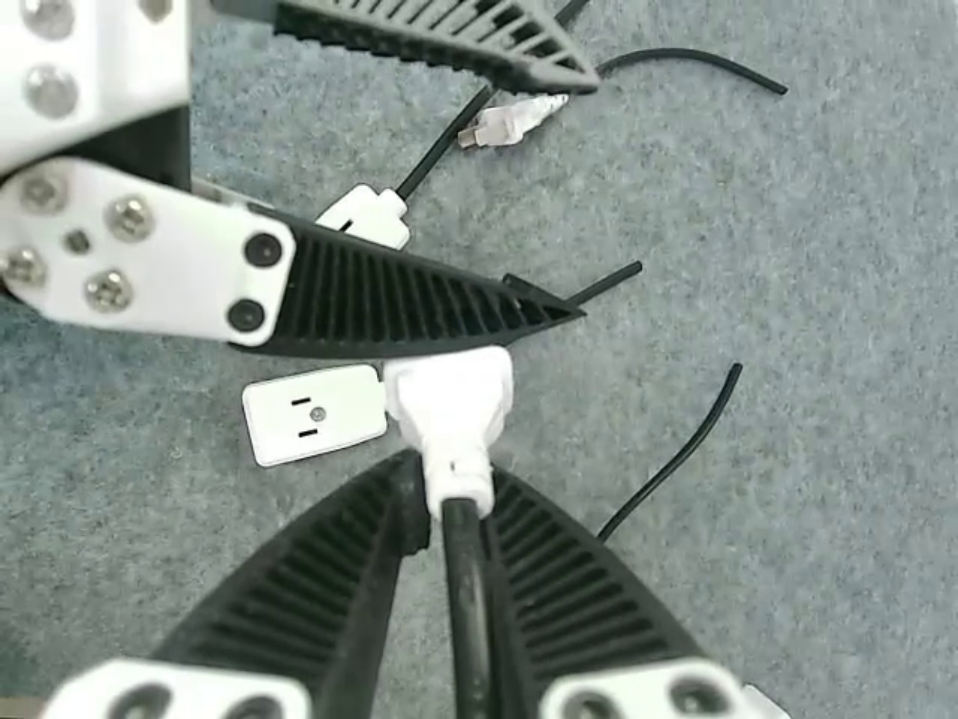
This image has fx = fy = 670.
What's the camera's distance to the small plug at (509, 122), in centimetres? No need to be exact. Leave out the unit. 27
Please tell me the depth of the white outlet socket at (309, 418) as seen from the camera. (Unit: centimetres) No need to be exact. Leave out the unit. 25
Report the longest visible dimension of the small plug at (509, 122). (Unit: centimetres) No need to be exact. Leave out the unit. 5
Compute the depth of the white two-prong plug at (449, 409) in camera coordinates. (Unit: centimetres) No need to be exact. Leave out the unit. 13
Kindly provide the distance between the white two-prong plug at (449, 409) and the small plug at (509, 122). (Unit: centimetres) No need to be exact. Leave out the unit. 18
